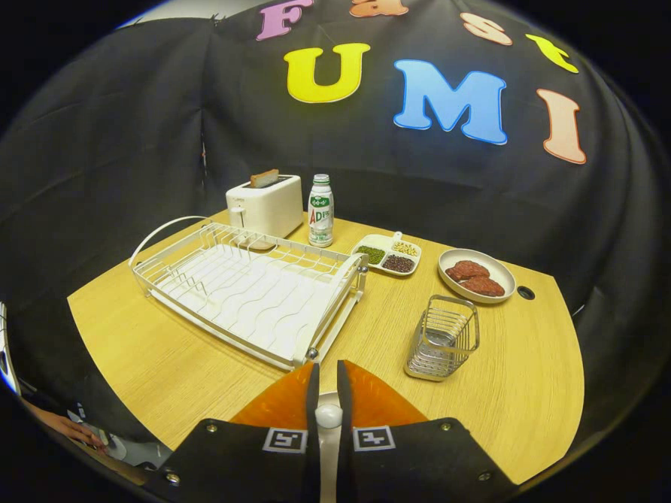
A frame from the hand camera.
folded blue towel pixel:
Folded blue towel not visible
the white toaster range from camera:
53.3 centimeters
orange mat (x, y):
Orange mat not visible
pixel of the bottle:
(320, 210)
